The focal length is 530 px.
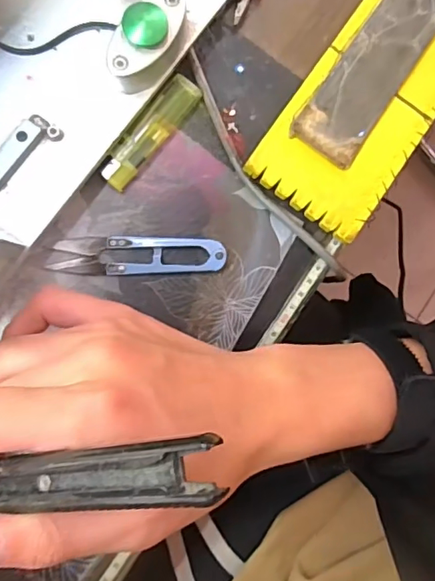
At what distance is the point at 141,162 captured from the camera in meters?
0.322

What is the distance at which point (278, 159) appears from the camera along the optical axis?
316mm

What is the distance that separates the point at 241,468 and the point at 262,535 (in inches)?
9.04

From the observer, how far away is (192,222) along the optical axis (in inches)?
12.91

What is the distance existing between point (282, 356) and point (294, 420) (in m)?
0.032

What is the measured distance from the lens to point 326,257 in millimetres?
328

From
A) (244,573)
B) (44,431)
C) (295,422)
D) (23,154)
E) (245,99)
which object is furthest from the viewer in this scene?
(244,573)

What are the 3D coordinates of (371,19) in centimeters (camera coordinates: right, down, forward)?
(9.7, -17.1, 31.5)

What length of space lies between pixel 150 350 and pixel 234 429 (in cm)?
4.7

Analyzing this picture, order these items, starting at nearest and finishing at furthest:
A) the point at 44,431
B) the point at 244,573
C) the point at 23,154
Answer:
1. the point at 44,431
2. the point at 23,154
3. the point at 244,573

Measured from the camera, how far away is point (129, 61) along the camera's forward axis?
28.0 cm

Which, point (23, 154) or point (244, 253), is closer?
point (23, 154)

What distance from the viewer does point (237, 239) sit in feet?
1.076

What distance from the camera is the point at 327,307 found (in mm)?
506

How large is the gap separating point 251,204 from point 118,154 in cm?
8.4

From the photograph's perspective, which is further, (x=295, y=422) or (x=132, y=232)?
(x=132, y=232)

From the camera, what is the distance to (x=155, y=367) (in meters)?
0.209

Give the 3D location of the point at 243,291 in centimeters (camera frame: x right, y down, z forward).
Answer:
(1.7, 0.0, 32.7)

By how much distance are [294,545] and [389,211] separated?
2.485 feet

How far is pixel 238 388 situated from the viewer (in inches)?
8.95

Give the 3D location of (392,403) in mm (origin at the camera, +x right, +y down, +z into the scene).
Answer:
(84, 53, 248)

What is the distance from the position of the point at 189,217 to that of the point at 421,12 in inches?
7.73

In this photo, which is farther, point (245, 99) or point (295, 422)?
point (245, 99)
